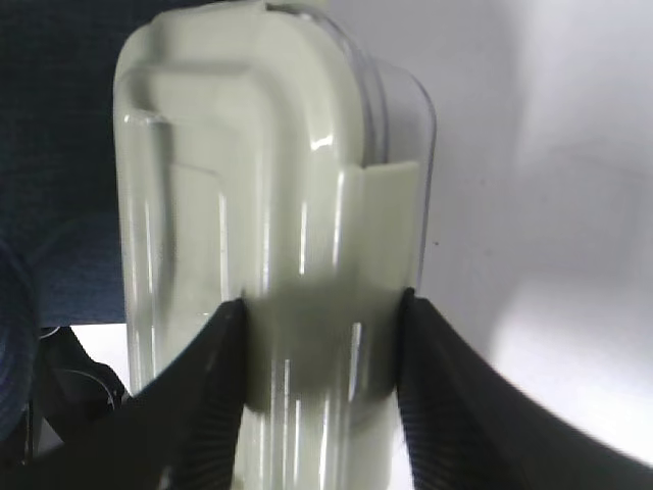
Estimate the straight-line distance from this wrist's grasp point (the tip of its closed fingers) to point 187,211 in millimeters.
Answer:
55

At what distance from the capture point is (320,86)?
101 mm

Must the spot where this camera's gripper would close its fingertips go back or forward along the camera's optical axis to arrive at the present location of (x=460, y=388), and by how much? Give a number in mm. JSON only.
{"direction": "back", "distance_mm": 42}

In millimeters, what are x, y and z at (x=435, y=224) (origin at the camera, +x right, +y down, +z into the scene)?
(32, -1, 153)

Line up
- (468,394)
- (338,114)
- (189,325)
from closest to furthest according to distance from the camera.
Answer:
(468,394), (338,114), (189,325)

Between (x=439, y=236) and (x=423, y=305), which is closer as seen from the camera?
(x=423, y=305)

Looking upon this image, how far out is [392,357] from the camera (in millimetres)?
119

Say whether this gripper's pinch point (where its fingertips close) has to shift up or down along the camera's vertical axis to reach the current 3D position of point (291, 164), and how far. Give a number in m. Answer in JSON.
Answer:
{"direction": "up", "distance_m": 0.038}

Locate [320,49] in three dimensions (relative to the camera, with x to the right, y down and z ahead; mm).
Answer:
(-2, -36, 102)

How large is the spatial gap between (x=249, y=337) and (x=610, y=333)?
8.5 centimetres

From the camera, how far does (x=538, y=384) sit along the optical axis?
0.446ft

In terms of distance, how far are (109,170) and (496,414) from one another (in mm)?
170

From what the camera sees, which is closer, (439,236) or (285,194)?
(285,194)

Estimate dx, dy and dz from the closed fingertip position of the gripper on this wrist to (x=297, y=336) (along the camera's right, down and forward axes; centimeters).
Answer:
(-0.6, -0.1, -1.0)

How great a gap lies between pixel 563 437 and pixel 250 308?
0.071m

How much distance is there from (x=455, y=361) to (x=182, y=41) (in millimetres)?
105

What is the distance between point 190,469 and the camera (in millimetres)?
65

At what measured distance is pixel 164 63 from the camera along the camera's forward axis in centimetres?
13.9

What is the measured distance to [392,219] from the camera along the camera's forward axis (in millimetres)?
108

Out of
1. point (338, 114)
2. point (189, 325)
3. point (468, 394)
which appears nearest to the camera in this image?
point (468, 394)

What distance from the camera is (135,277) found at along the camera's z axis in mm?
170

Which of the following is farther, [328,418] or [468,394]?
[328,418]

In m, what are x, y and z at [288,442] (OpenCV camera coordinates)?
(-0.010, 0.051, 0.119)

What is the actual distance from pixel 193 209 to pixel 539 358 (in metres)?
0.103

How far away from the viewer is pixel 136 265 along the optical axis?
168mm

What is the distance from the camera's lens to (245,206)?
11.6 centimetres
